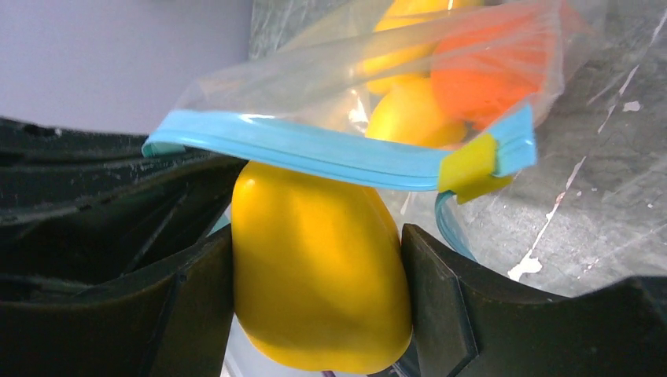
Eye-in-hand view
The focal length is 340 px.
Question: What depth does the camera see the surface at (251, 170) at?
A) 0.06 m
B) 0.12 m
Answer: B)

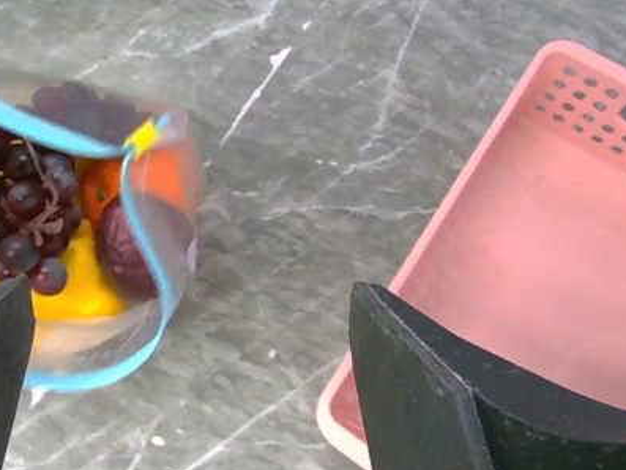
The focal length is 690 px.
Question: What depth does the camera see the surface at (63, 44) at?
A) 0.52 m
B) 0.28 m
Answer: A)

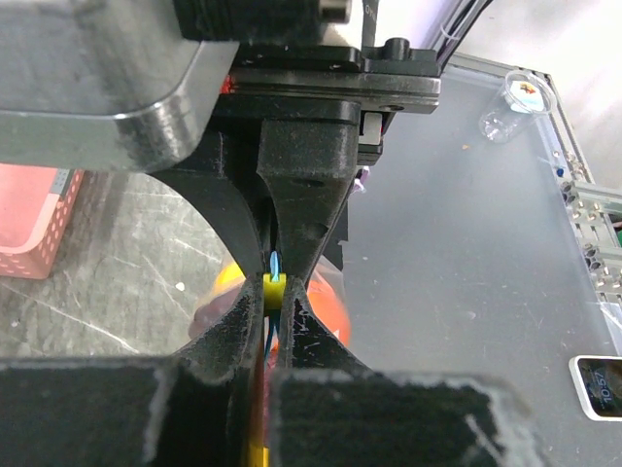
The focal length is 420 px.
Question: What depth does the camera see the surface at (435, 43) at?
A) 1.54 m
B) 3.26 m
C) 6.91 m
D) 0.72 m
Answer: D)

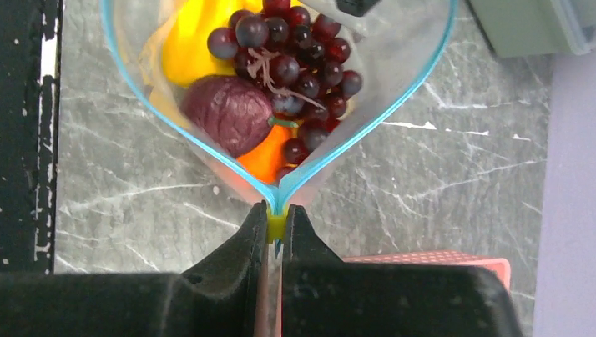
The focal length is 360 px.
Question: What depth does the camera see the surface at (535, 155) at?
A) 0.87 m
B) 0.60 m
Answer: B)

